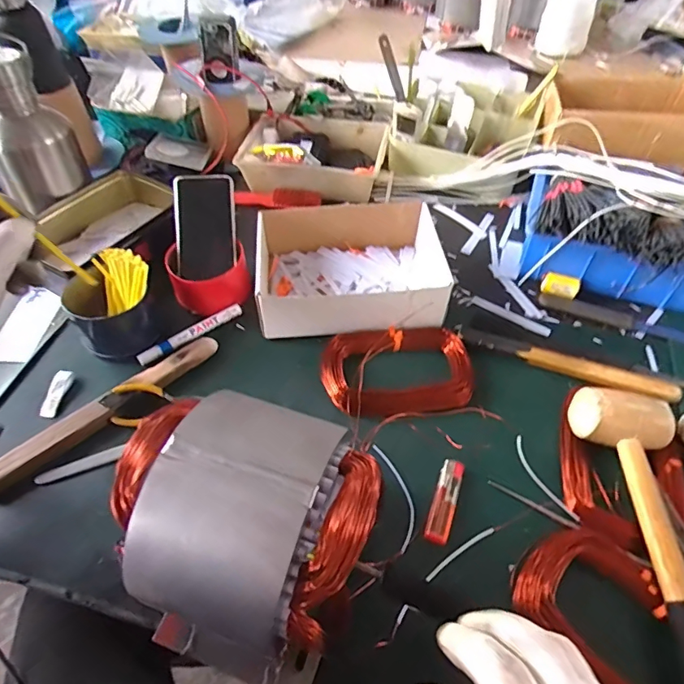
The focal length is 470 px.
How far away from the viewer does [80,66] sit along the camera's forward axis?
104.8 centimetres

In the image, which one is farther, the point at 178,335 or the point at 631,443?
the point at 178,335

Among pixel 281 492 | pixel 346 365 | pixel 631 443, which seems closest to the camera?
pixel 281 492

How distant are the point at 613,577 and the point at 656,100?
2.630 feet

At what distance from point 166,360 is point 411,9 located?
1378 millimetres

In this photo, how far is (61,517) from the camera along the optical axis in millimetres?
463

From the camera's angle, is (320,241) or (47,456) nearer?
(47,456)

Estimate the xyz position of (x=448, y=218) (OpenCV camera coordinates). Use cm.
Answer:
(17.7, -20.7, 78.2)

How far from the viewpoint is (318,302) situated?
0.57 m

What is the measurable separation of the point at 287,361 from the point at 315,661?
34.6cm

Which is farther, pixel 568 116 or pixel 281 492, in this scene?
pixel 568 116

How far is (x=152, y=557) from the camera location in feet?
0.92

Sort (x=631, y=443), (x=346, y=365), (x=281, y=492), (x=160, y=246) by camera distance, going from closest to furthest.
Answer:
1. (x=281, y=492)
2. (x=631, y=443)
3. (x=346, y=365)
4. (x=160, y=246)

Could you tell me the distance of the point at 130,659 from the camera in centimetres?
56.4

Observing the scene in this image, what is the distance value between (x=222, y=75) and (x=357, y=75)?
480 mm

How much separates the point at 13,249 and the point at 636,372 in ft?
2.10

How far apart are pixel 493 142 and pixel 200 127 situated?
1.780 ft

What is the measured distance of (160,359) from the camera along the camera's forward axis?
58.8 cm

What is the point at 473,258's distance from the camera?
730mm

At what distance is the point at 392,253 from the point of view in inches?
28.22

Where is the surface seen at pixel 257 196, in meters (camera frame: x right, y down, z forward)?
(-0.146, -0.250, 0.805)

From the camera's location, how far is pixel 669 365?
1.917 ft

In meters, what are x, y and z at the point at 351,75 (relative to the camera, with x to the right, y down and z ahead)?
(0.023, -0.668, 1.174)
